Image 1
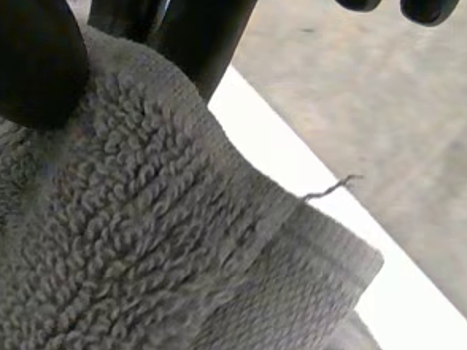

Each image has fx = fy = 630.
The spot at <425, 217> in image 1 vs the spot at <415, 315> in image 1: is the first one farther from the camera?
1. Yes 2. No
1
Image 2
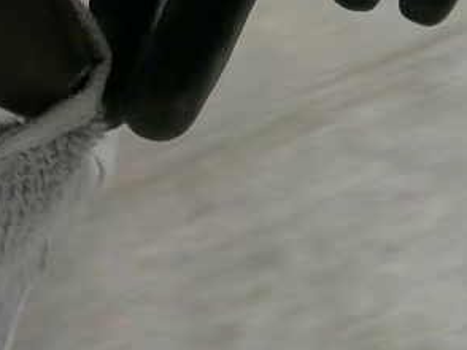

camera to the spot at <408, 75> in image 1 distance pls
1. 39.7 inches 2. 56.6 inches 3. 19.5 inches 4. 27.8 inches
4
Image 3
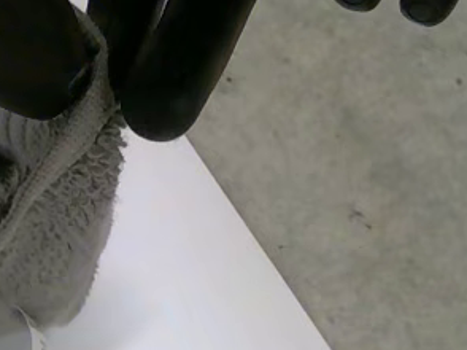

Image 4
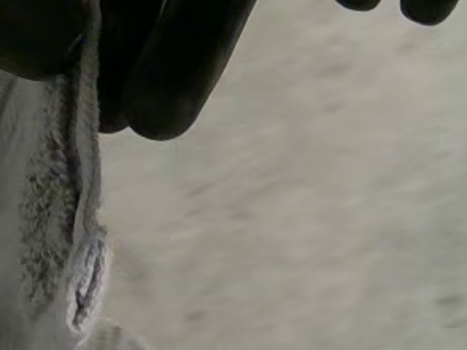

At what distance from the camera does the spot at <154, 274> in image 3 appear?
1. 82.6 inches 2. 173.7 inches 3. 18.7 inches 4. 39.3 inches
3
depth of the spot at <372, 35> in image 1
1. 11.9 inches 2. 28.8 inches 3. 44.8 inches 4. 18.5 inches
2
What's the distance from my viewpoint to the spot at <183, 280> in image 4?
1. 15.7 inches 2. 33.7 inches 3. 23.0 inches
3
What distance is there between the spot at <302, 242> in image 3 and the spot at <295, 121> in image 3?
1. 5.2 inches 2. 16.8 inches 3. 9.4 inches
1
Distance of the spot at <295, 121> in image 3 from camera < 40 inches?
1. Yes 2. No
1
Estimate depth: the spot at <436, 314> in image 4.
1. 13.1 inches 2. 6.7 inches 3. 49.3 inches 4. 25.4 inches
4
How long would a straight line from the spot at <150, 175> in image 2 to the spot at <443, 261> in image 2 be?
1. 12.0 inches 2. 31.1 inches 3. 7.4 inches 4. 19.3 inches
1
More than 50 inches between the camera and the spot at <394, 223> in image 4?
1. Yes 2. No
2
